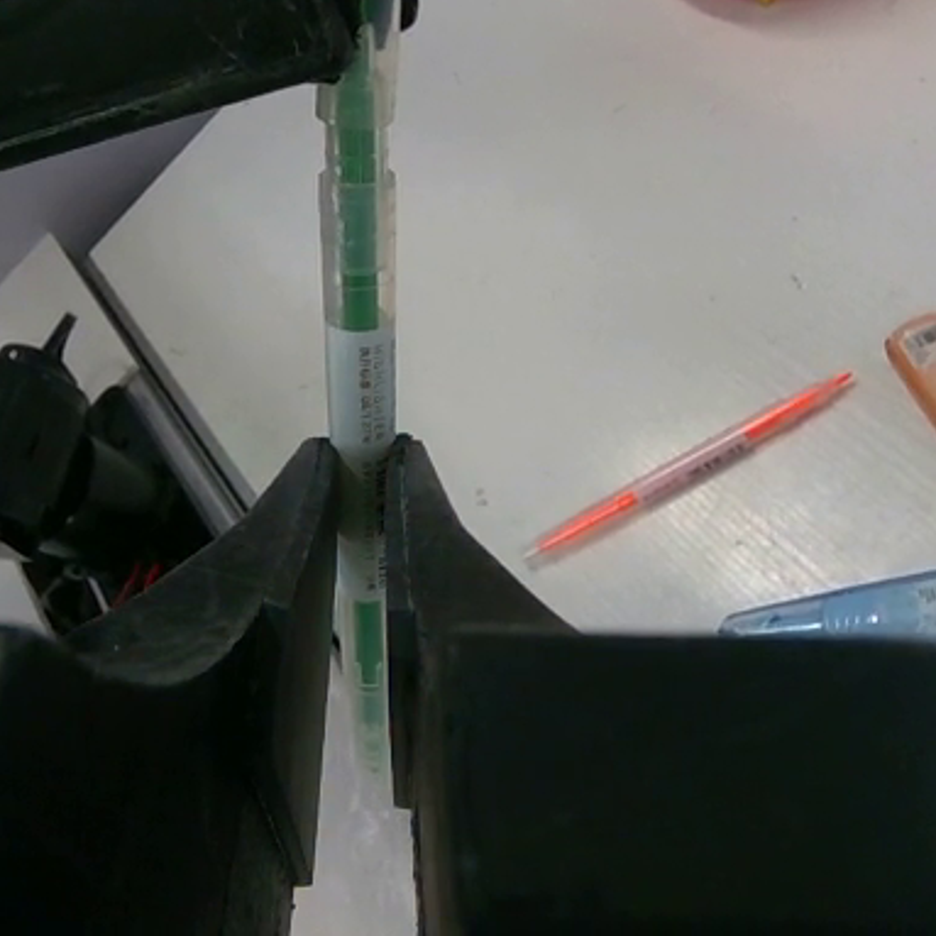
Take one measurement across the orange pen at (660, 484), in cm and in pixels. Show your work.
Actual size: about 14.4 cm
Endpoints: (529, 556), (855, 377)
Size in the image = sqrt((855 - 529)^2 + (556 - 377)^2) = 372 px
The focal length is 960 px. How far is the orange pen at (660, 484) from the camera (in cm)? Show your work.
Distance from the camera = focal length * actual size / size in the image = 960 * 14.4 / 372 = 37.2 cm
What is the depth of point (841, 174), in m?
0.402
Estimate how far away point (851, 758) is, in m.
0.031
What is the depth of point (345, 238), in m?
0.126
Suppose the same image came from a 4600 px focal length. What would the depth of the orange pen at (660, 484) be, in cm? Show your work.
Distance from the camera = focal length * actual size / size in the image = 4600 * 14.4 / 372 = 178.1 cm
